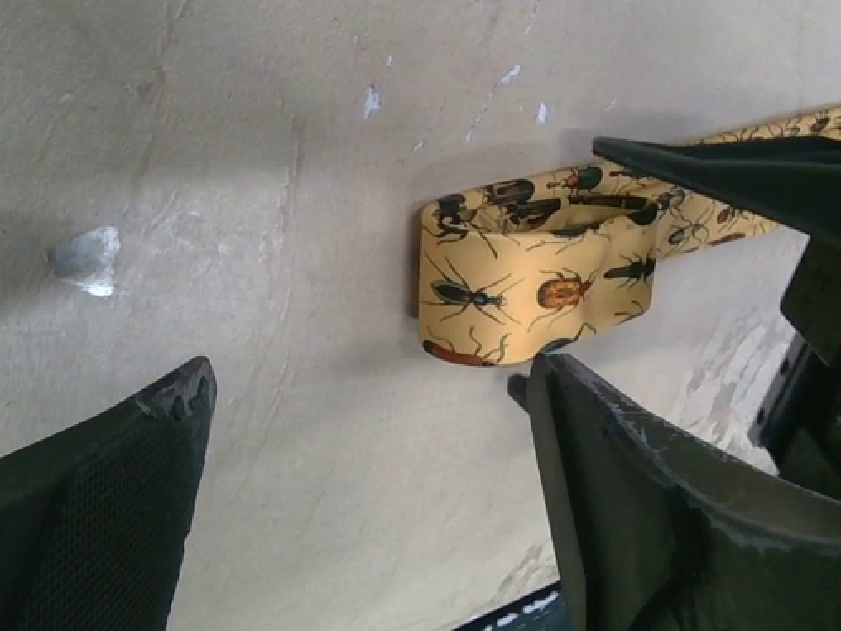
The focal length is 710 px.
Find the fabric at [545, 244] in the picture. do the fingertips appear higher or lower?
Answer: lower
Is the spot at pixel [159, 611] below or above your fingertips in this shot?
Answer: below
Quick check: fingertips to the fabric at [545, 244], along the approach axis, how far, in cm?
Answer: 5.7
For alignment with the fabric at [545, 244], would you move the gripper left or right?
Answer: right
